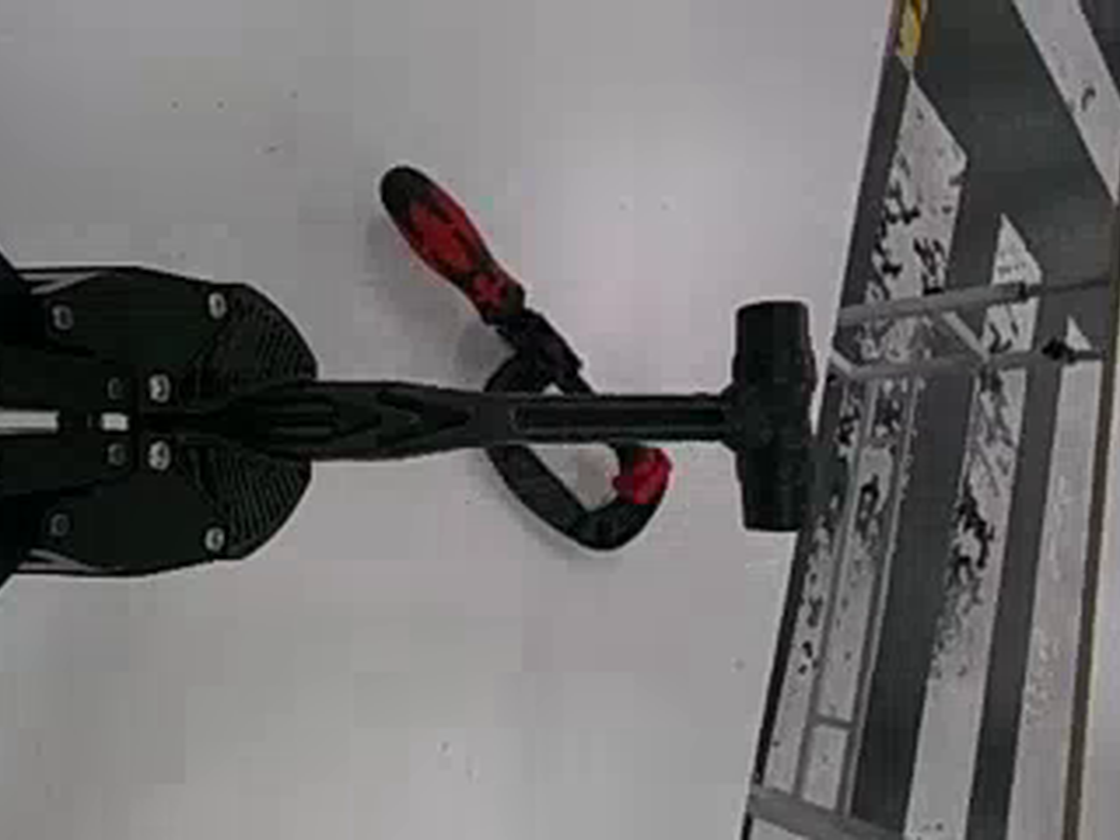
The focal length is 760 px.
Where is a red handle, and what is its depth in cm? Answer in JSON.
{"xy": [439, 232], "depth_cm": 29.9}
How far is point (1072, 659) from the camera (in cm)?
299.2
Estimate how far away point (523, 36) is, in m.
0.376
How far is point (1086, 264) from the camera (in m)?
3.248
